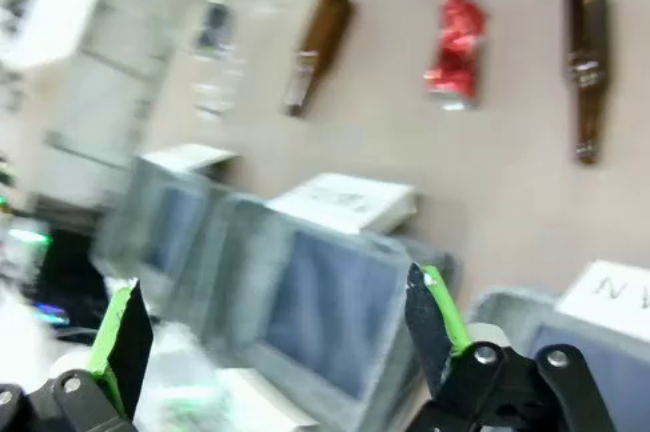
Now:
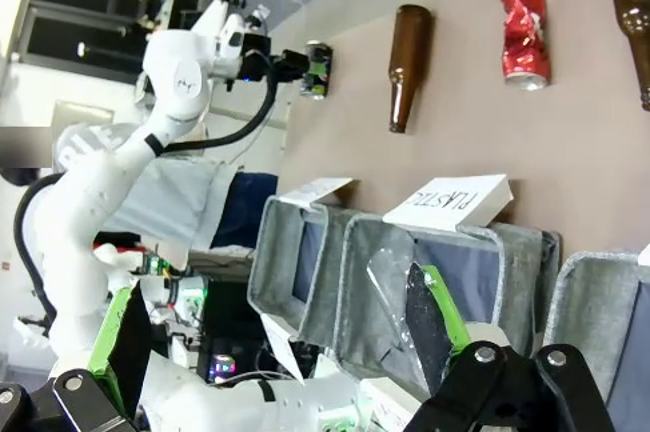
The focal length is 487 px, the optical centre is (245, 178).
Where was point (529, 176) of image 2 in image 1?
[436, 194]
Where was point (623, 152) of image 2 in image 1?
[541, 194]
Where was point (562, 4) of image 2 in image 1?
[505, 36]
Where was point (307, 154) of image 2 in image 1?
[183, 115]
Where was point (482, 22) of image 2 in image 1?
[410, 29]
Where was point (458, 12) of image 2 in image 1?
[384, 13]
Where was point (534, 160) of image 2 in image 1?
[442, 179]
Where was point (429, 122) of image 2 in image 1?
[329, 113]
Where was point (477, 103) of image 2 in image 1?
[388, 107]
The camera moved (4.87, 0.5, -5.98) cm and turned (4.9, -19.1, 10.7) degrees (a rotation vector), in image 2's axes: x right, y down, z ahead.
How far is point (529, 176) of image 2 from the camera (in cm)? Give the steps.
In image 1: (436, 194)
Lens distortion: too large to triangulate
Estimated depth ≈ 44.8 cm
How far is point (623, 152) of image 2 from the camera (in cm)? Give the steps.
In image 1: (541, 194)
Lens distortion: too large to triangulate
Estimated depth ≈ 34.3 cm
